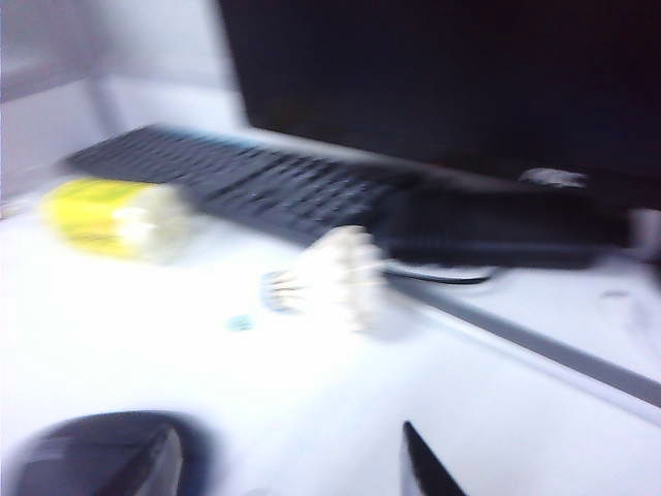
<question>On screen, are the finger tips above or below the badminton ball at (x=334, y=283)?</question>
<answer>below</answer>
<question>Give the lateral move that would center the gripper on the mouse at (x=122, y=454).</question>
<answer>left 9.0 centimetres</answer>
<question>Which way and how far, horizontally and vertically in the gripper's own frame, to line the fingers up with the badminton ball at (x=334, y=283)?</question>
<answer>right 0.4 centimetres, down 8.4 centimetres</answer>
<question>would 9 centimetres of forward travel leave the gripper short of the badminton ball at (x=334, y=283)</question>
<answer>yes</answer>
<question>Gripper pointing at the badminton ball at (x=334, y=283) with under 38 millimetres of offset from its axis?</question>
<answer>no</answer>
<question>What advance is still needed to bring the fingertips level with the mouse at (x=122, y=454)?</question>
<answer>about 7.0 centimetres</answer>
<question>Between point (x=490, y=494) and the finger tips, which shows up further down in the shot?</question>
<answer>point (x=490, y=494)</answer>
